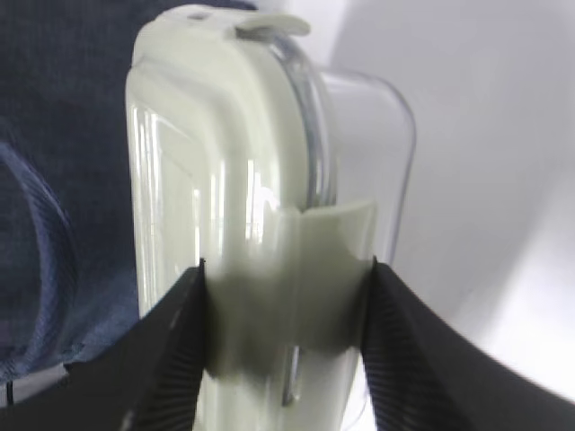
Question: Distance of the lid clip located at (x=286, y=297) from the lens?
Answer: About 10 centimetres

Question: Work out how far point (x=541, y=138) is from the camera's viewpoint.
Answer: About 14 centimetres

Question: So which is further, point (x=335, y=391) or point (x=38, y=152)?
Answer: Point (x=38, y=152)

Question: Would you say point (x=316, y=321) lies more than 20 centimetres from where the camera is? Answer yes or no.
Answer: No

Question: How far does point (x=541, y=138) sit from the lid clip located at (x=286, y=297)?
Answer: About 10 centimetres

